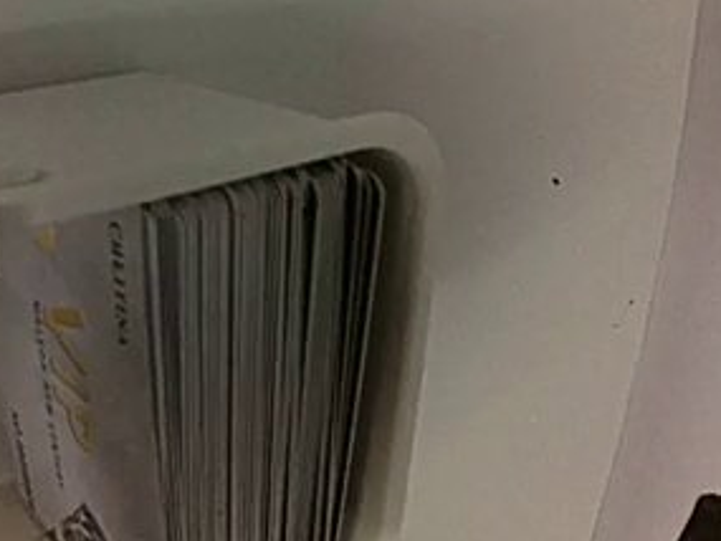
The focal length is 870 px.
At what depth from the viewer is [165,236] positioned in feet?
0.345

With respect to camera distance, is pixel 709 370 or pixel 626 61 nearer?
pixel 626 61

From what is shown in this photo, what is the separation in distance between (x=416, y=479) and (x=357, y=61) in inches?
5.77

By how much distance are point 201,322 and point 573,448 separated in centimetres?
27.9

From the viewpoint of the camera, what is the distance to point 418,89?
209 millimetres

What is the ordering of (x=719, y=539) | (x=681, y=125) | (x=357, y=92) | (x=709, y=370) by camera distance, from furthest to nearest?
(x=709, y=370)
(x=681, y=125)
(x=357, y=92)
(x=719, y=539)

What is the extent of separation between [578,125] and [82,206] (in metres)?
0.204

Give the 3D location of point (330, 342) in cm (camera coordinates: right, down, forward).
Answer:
(-0.5, 1.1, 13.2)

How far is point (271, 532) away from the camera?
14.1cm

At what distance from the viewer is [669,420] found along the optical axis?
1.349 feet

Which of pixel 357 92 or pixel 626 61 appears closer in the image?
pixel 357 92

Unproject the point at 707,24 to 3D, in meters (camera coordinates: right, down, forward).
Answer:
(0.143, -0.096, 0.327)

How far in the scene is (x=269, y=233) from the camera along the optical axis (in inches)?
4.55

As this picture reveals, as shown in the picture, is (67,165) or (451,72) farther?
(451,72)

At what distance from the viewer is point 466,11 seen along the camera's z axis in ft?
0.693

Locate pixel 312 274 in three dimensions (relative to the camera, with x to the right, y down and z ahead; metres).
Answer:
(-0.007, 0.001, 0.124)

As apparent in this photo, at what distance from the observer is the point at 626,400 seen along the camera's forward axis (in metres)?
0.383

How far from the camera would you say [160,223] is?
0.104m

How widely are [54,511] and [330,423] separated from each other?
0.186 feet

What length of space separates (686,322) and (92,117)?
1.077 ft

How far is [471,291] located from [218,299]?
6.01 inches

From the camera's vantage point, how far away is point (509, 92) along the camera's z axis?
23.6 centimetres

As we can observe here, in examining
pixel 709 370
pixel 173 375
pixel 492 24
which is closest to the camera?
pixel 173 375
